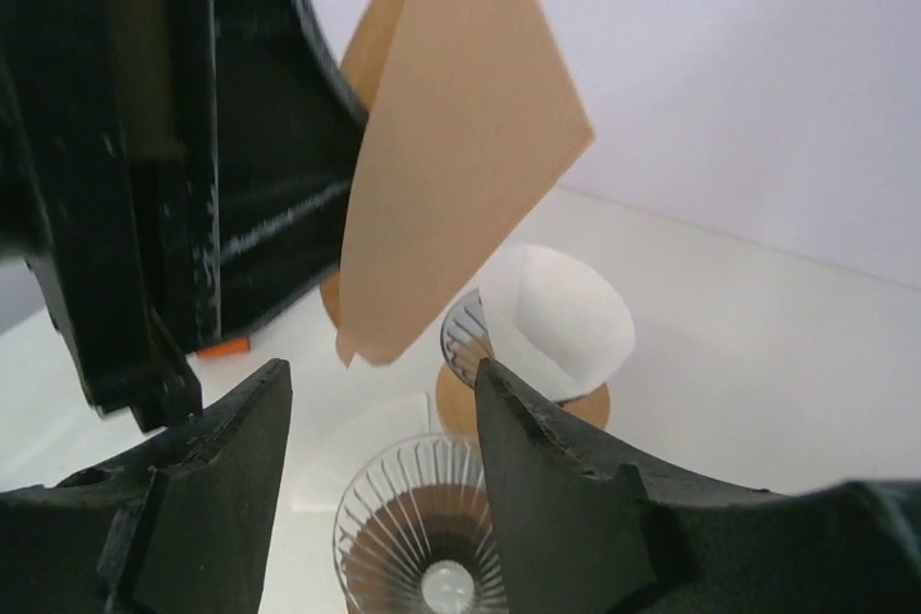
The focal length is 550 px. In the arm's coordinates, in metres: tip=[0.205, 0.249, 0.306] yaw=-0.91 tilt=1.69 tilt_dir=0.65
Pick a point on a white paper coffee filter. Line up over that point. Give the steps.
White paper coffee filter: pixel (559, 322)
Spot straight below the gripper: (416, 590)
Error right in the picture ≈ 0.100 m
Error up in the picture ≈ 0.156 m
Picture right, in the arm's axes = (cos(yaw), sin(yaw)) = (cos(-0.91), sin(-0.91)) = (0.614, -0.790)
Picture up, in the arm's axes = (-sin(yaw), cos(yaw)) = (0.790, 0.614)
Move = error right * picture right + error up * picture up = 0.100 * (0.614, -0.790) + 0.156 * (0.790, 0.614) = (0.185, 0.017) m
Goal = tip + move = (0.205, 0.249) + (0.185, 0.017) = (0.390, 0.266) m
Length of the move = sqrt(0.185^2 + 0.017^2) = 0.186 m
Lined up before moving (within 0.02 m)? 0.186 >= 0.02, so no
